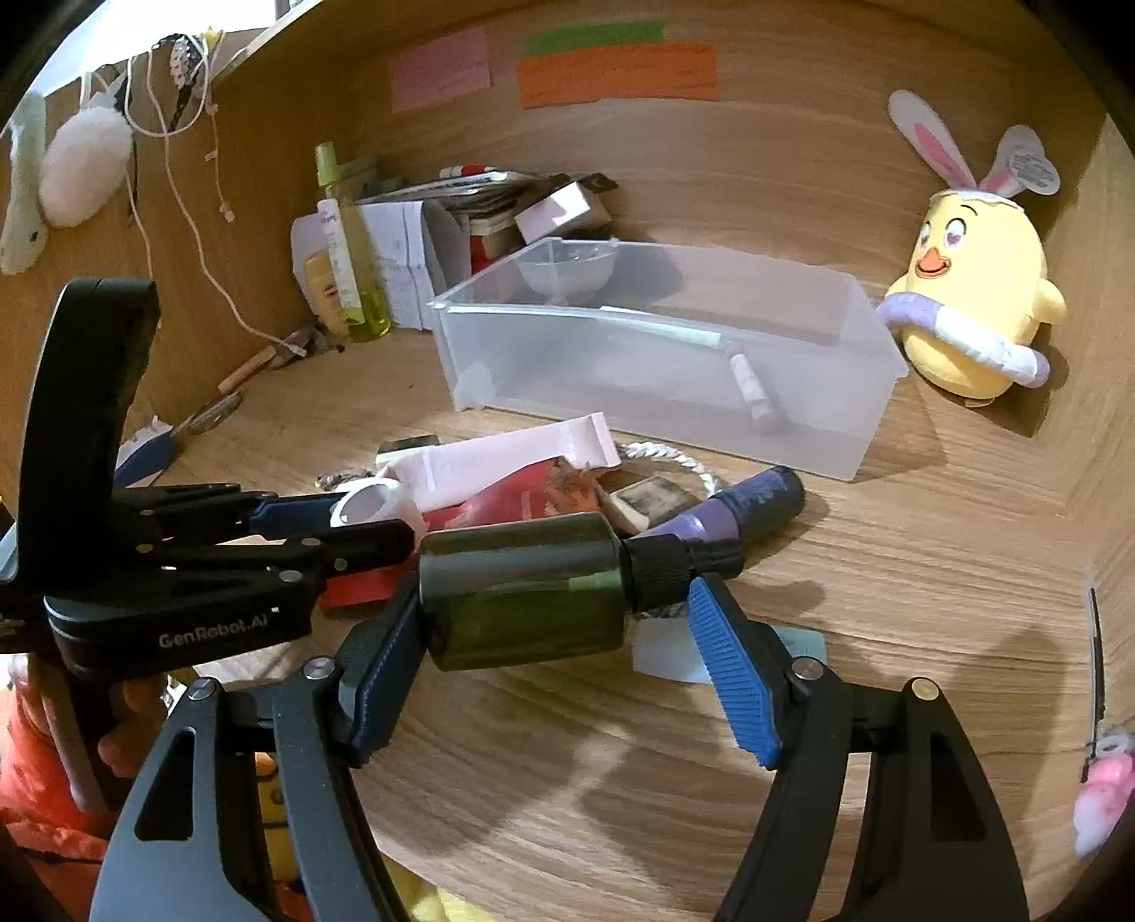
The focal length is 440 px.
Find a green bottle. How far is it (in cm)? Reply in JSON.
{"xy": [521, 591], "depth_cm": 10.3}
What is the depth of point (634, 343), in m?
0.21
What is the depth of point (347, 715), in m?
0.06
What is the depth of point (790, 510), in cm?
17.3
